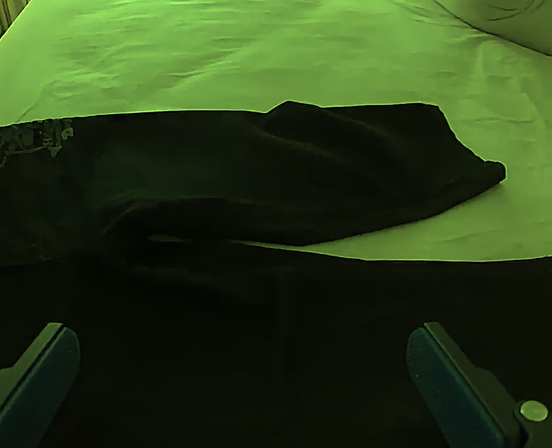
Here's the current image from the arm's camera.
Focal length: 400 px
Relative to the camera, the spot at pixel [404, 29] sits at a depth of 32.4 in.
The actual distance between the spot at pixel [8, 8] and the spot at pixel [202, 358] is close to 97.9 in.
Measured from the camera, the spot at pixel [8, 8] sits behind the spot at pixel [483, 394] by 64.8 in.
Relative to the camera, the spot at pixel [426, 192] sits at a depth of 17.9 in.
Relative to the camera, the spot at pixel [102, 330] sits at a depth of 11.0 in.
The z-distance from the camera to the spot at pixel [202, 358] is 11.2 in.
